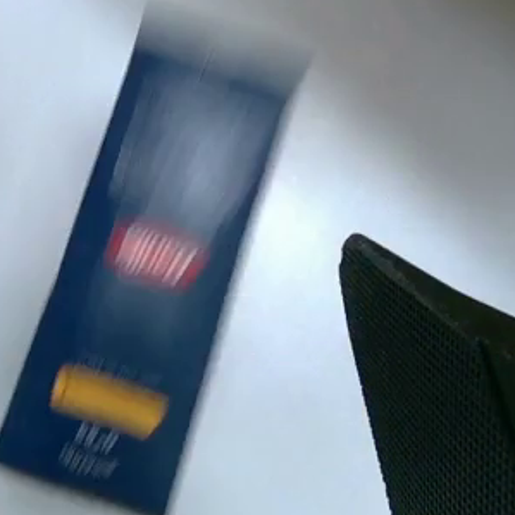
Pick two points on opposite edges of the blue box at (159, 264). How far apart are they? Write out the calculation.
Real span ≈ 6.2 cm
Opposite edges: (71, 235), (227, 287)
Apparent span = sqrt((227 - 71)^2 + (287 - 235)^2) = 164 px
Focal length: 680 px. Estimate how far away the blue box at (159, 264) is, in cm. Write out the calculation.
Depth = focal length * real span / apparent span = 680 * 6.2 / 164 = 25.7 cm
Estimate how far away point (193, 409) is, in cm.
24.7
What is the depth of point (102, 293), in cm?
25.2
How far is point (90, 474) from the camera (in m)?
0.241
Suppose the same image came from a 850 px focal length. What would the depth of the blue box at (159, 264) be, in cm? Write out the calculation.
Depth = focal length * real span / apparent span = 850 * 6.2 / 164 = 32.1 cm
